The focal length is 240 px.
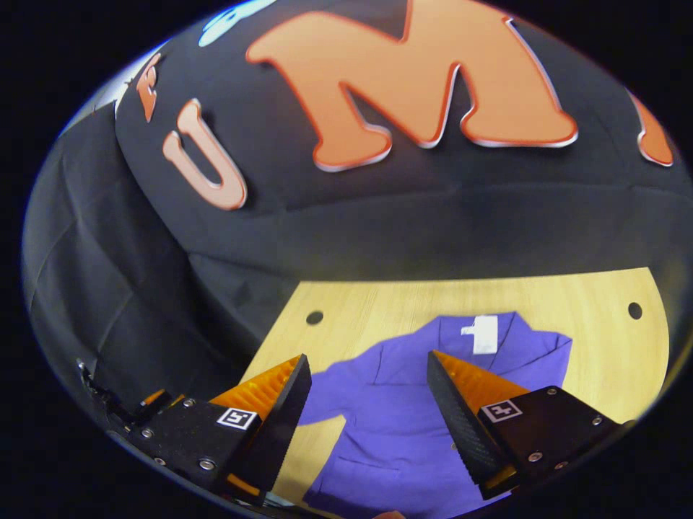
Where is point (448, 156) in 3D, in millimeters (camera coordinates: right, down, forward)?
(130, -152, 251)

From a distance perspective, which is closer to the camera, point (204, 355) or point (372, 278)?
point (372, 278)

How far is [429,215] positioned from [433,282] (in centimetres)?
27.6

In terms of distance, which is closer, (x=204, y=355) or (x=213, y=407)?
(x=213, y=407)

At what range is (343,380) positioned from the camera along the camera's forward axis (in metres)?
0.429

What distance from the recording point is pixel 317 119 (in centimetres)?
25.7

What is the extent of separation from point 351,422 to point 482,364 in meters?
0.281

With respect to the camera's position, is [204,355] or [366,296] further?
[204,355]

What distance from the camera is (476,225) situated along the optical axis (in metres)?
0.340

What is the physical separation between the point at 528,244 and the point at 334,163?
376 mm

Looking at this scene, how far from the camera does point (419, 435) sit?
0.272 meters

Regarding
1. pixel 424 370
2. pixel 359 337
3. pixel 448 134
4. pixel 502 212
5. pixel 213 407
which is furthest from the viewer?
pixel 359 337

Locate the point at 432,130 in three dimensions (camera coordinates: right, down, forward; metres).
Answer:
(0.100, -0.177, 0.224)

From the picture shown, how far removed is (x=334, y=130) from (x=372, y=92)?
3.25 inches

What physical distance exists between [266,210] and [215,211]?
17.9 cm

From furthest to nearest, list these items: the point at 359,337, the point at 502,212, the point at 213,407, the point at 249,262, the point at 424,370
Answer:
the point at 249,262 > the point at 359,337 > the point at 424,370 > the point at 502,212 > the point at 213,407

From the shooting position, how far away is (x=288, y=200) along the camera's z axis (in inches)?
16.54

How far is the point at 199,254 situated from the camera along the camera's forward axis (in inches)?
31.21

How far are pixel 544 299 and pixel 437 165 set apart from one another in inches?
17.04

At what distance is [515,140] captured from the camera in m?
0.187

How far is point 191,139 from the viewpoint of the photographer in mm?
337

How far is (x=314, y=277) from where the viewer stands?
2.303ft

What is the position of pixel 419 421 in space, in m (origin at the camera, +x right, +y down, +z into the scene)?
(0.122, 0.321, 0.296)
